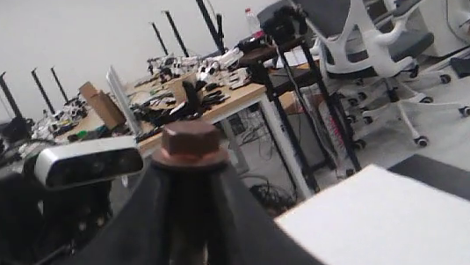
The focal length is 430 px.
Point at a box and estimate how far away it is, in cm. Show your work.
Location: (99, 101)
Edge pixels: (85, 83), (119, 125)
Apparent size = √((119 − 85)² + (125 − 83)²) = 54 px
True size ≈ 28.6 cm
Depth = focal length × true size ÷ apparent size = 430 × 28.6 ÷ 54 = 227.7 cm
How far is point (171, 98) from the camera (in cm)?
242.5
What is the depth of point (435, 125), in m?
2.387
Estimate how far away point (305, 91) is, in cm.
248.0
